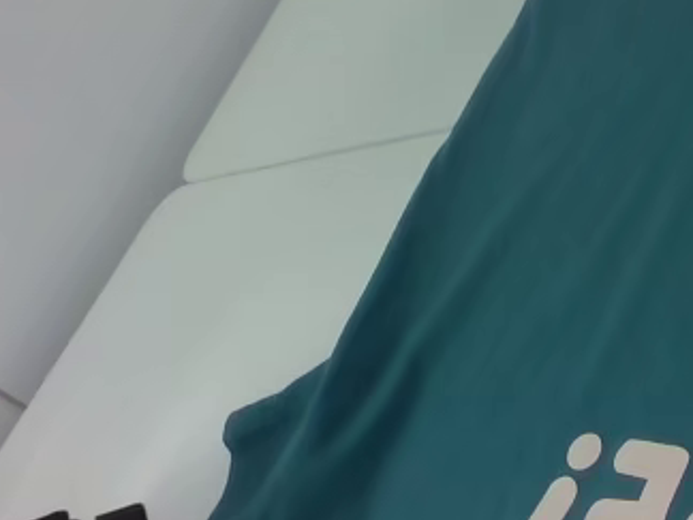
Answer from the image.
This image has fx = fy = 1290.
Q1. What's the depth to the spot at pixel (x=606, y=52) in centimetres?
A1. Maybe 55.1 centimeters.

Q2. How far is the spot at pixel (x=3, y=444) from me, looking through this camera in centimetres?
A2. The camera is 89.0 centimeters from the spot at pixel (x=3, y=444).

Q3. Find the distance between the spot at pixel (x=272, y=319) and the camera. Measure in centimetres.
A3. 64.8 centimeters from the camera.

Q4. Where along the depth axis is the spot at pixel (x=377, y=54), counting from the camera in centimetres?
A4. 74.8 centimeters, roughly.

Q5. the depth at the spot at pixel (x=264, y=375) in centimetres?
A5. 62.0 centimeters or so.

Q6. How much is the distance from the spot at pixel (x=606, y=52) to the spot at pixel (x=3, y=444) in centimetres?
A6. Straight line: 52.3 centimeters.

